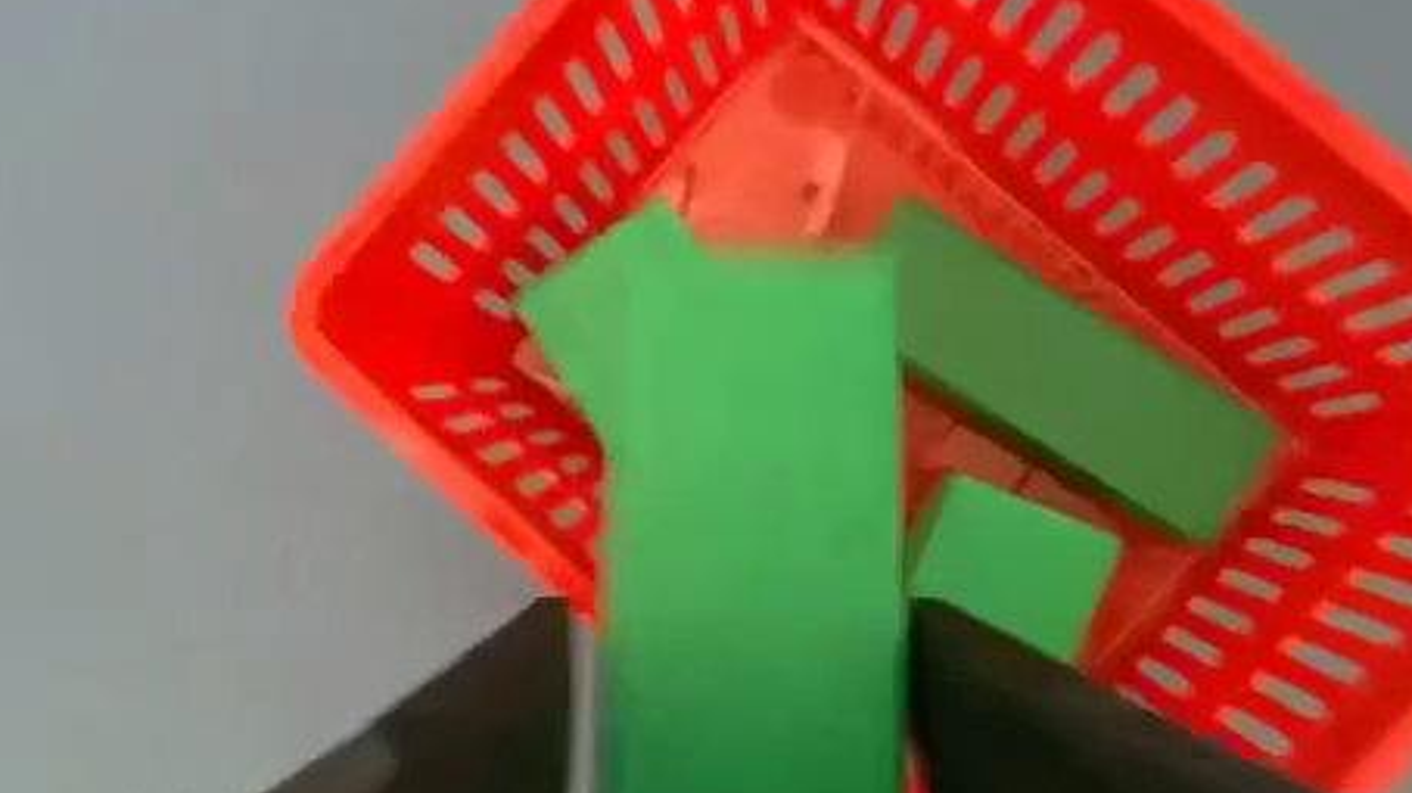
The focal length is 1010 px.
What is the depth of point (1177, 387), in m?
0.166
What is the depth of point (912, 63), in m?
0.172
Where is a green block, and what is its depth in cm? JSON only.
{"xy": [1040, 368], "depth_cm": 16.8}
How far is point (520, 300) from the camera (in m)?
0.159
